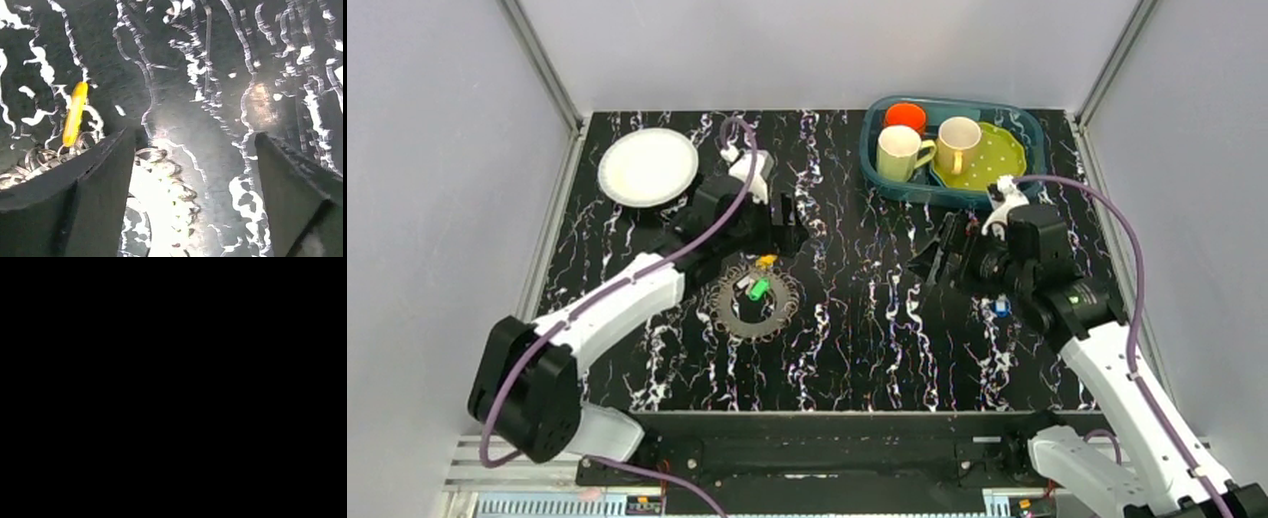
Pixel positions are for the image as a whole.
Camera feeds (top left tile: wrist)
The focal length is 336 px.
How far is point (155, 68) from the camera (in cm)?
27.8
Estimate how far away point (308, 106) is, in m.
0.32
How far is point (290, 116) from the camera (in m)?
0.32
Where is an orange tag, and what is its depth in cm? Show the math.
Pixel: (75, 113)
Edge pixels: (67, 147), (82, 81)
Size in the image = sqrt((82 - 67)^2 + (147 - 81)^2) = 68 px
Real size ≈ 5.0 cm
Depth = focal length * real size / size in the image = 336 * 5.0 / 68 = 24.7 cm
